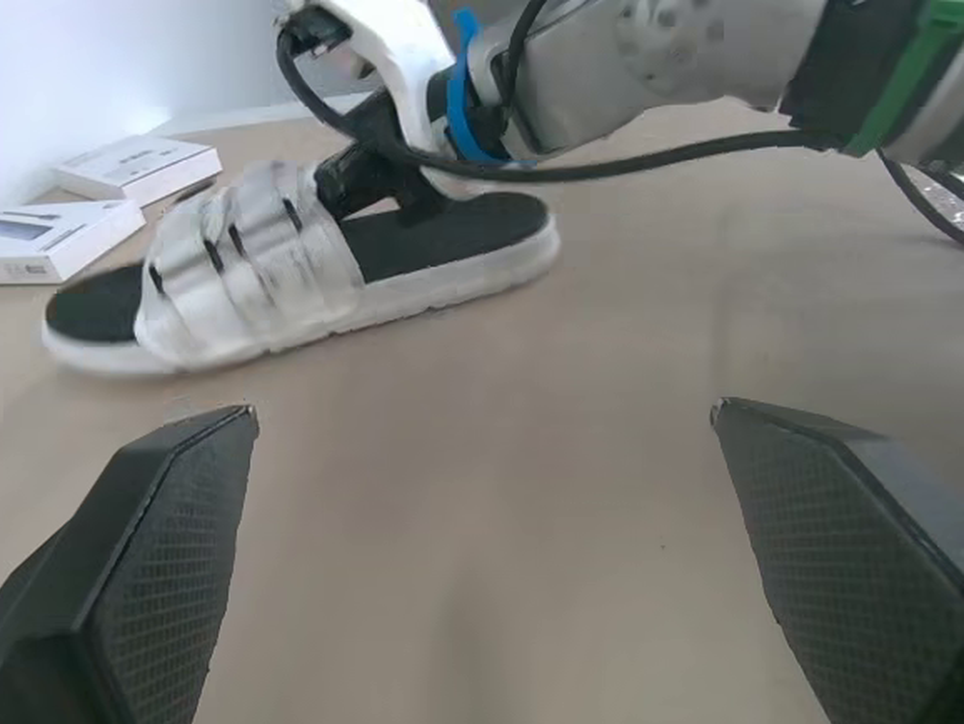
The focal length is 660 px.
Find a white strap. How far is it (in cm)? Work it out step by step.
Location: (251, 262)
Endpoints: (136, 325), (334, 222)
Apparent size = √((334 - 136)² + (325 - 222)²) = 223 px
True size ≈ 9.9 cm
Distance = focal length × true size / apparent size = 660 × 9.9 / 223 = 29.3 cm
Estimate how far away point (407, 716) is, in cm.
16.6
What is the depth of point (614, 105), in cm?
25.6
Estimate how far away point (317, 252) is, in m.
0.291
